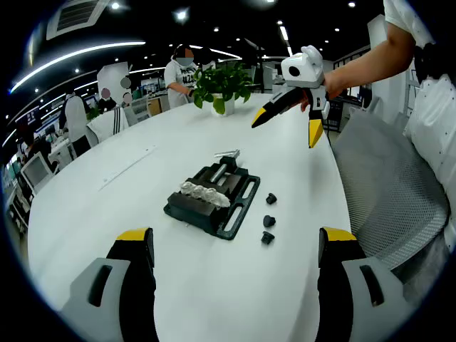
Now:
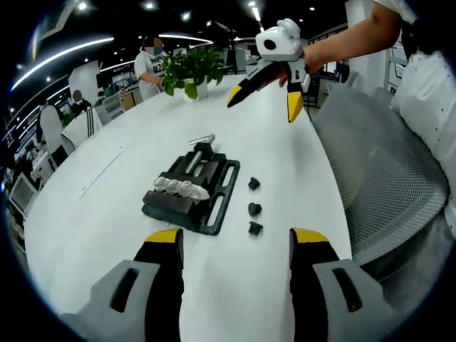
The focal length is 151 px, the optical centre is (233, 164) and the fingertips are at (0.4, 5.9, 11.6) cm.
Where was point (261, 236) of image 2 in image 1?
[272, 245]
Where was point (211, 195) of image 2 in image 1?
[232, 204]
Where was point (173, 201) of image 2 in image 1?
[197, 204]
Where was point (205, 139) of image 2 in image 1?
[230, 153]
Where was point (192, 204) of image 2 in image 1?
[214, 209]
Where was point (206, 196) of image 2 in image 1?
[227, 204]
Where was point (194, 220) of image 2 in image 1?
[213, 224]
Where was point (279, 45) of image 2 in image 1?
[302, 73]
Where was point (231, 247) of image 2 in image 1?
[244, 252]
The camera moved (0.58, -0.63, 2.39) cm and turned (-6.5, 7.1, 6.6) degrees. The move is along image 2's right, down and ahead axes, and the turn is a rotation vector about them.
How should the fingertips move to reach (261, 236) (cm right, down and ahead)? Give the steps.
Same point in image 1: (272, 245)
Lens distortion: too large to triangulate
Depth ≈ 17.6 cm
Right of the camera ≈ 3.5 cm
Down from the camera ≈ 9.3 cm
From the fingertips = (right, down, depth) − fingertips = (3.5, 9.3, 17.6) − (0.4, 5.9, 11.6) = (3.1, 3.4, 6.0) cm
Is that point where the fingertips would close? no
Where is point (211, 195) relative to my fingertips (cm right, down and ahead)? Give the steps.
Same point in image 1: (232, 204)
Lens distortion: small
Corrected for the turn = (232, 204) rotated by (6.5, -7.1, -6.6) degrees = (217, 187)
Parallax in y = 187 − 195 = -8 px, too small to triangulate
Depth ≈ 22.7 cm
Right of the camera ≈ -3.4 cm
Down from the camera ≈ 4.8 cm
From the fingertips = (right, down, depth) − fingertips = (-3.4, 4.8, 22.7) − (0.4, 5.9, 11.6) = (-3.8, -1.1, 11.1) cm
Is that point where the fingertips would close? no
